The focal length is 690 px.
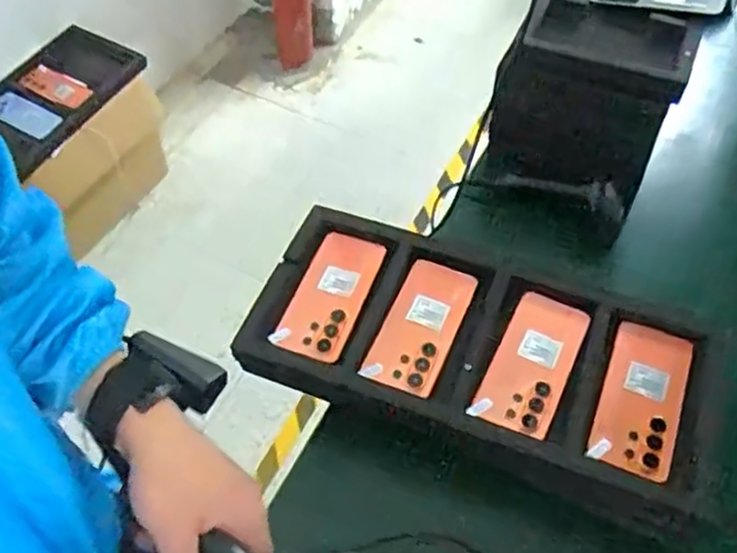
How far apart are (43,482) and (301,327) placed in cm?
40.2

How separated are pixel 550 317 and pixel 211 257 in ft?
4.637

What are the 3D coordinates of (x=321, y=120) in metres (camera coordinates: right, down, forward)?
(-0.146, -0.482, 2.144)

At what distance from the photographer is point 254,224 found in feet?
6.759

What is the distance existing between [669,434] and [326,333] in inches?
14.33

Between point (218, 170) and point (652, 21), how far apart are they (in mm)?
1401

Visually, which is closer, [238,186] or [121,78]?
[121,78]

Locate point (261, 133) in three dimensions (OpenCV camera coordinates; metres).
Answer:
(-0.329, -0.438, 2.123)

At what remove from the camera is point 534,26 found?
3.154 feet

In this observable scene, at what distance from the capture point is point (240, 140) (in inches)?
83.05

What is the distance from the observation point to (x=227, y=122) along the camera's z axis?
2107 mm

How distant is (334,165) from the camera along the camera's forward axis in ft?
6.950

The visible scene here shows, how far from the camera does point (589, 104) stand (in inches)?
36.02

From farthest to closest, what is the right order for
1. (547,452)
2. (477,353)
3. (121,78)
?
1. (121,78)
2. (477,353)
3. (547,452)

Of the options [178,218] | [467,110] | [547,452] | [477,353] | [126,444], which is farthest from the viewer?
[467,110]

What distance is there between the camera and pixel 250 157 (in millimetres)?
2103

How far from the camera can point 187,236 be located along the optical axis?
201.4 centimetres

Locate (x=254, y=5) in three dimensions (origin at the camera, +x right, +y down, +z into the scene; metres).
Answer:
(-0.363, -0.865, 2.213)

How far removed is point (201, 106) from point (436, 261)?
59.43 inches

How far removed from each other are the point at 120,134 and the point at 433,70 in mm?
1190

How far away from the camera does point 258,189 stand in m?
2.090

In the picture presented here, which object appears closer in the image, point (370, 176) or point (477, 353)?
point (477, 353)

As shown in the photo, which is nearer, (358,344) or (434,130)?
(358,344)
